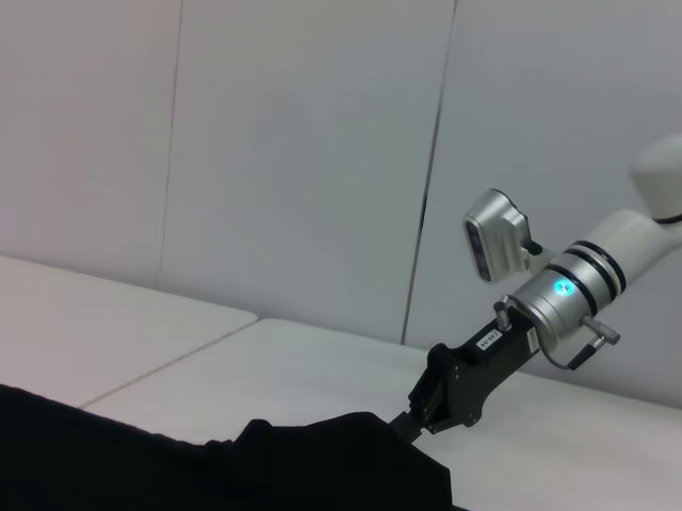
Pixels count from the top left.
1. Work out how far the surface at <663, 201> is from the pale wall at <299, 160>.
473 mm or so.
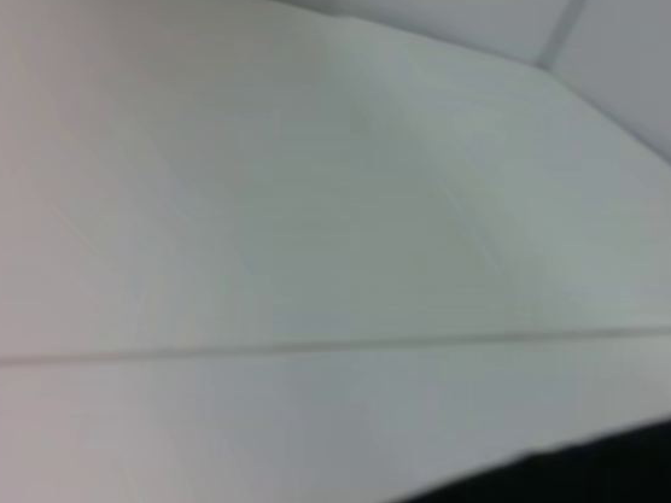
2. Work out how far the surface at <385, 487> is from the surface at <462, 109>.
589 mm or so.
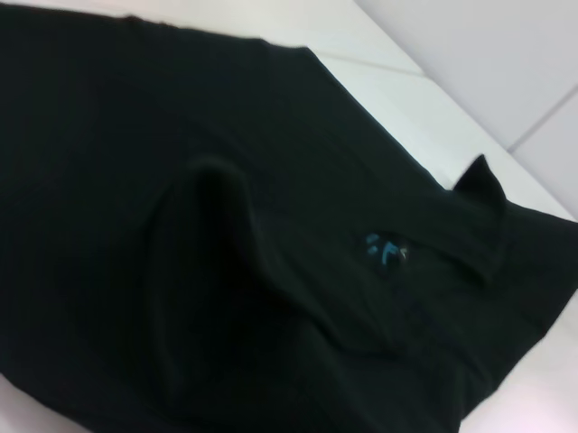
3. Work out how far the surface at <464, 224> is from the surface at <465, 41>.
536 mm or so.
